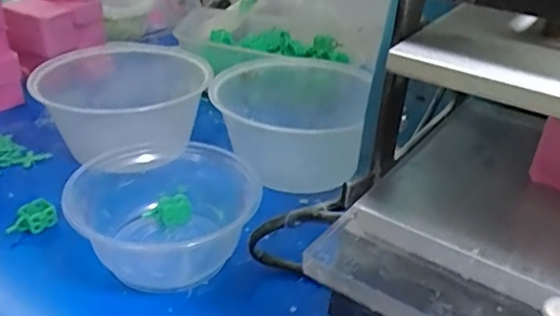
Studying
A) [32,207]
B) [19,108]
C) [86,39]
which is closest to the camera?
[32,207]

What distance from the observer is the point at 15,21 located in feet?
1.947

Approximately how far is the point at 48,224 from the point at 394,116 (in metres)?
0.320

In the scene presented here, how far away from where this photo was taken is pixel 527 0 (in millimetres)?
158

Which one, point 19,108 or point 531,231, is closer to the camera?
point 531,231

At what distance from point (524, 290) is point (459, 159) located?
8.3cm

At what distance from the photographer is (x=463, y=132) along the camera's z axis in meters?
0.269

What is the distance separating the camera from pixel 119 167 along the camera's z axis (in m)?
0.420

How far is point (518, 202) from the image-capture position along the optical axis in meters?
0.225

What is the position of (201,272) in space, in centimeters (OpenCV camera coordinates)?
(-5.6, 8.2, 38.1)

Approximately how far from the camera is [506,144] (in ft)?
0.863

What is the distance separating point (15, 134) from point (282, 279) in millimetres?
341

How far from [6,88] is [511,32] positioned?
54.1 centimetres

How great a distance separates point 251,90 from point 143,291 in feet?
0.857

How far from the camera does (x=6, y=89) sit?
1.901 feet

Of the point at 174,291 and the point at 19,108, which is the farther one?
the point at 19,108

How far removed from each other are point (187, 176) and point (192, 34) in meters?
0.319

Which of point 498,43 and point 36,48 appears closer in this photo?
point 498,43

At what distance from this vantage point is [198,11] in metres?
0.736

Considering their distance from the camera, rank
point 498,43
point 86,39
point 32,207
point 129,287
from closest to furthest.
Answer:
point 498,43, point 129,287, point 32,207, point 86,39

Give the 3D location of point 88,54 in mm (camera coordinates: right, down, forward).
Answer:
(-204, -110, 569)

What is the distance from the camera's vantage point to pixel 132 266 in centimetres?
36.1

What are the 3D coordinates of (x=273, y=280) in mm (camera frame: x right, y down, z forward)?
(-5, 90, 392)
